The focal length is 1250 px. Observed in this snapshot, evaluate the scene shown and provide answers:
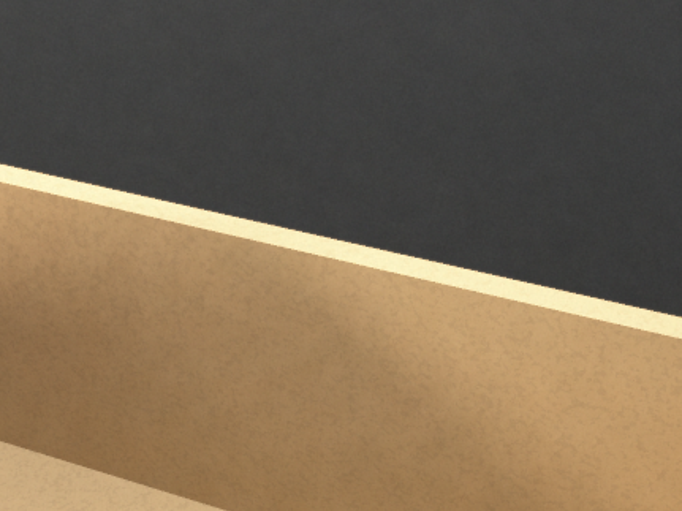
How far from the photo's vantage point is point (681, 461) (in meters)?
0.465

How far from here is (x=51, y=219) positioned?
538mm

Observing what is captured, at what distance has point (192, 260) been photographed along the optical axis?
516 millimetres

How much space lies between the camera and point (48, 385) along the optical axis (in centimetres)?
60.5

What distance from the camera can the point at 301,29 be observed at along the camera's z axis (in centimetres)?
96.7

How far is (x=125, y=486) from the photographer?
24.36 inches

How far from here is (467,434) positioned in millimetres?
505

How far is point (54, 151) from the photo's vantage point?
112.4 cm
